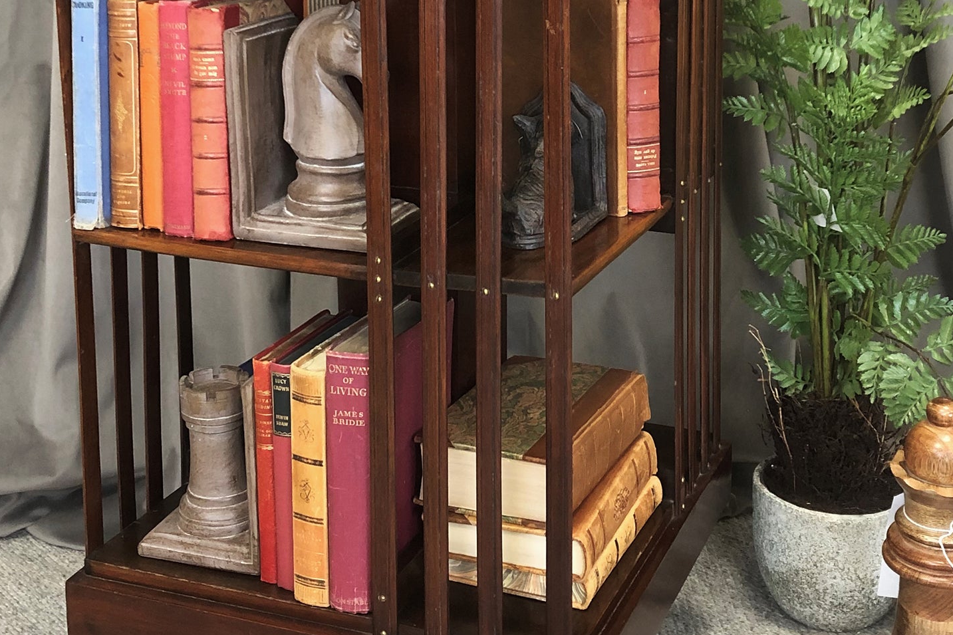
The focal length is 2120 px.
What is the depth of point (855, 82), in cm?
193.9
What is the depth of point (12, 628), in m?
2.141
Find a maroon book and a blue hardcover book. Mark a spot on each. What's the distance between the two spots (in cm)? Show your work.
Maroon book: pixel (356, 449), depth ~ 173.1 cm
Blue hardcover book: pixel (90, 94), depth ~ 174.8 cm
Gap in the image plane ~ 36.6 cm
Depth gap = 174.8 - 173.1 = 1.7 cm
Straight-line distance = sqrt(gap in the image plane**2 + depth gap**2) = sqrt(36.6**2 + 1.7**2) = 36.6 cm
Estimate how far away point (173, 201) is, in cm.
175.0
